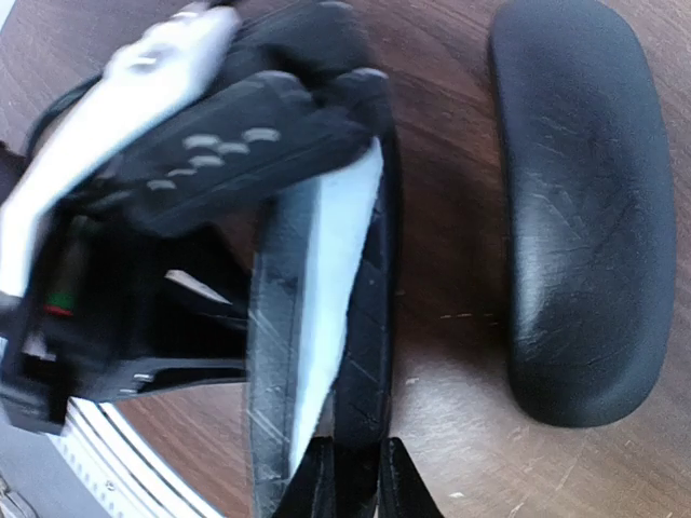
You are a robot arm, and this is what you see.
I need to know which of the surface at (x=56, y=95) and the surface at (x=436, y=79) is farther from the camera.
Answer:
The surface at (x=56, y=95)
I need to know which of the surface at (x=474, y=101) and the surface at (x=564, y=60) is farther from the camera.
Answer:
The surface at (x=474, y=101)
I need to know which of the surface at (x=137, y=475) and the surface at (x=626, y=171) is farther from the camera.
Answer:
The surface at (x=137, y=475)
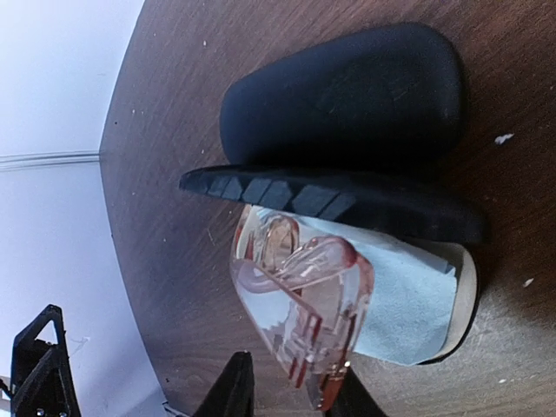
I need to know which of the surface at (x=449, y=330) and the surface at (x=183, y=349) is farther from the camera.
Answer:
The surface at (x=183, y=349)
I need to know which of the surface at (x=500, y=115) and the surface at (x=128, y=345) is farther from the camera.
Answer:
The surface at (x=128, y=345)
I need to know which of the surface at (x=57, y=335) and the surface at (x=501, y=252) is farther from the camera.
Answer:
The surface at (x=57, y=335)
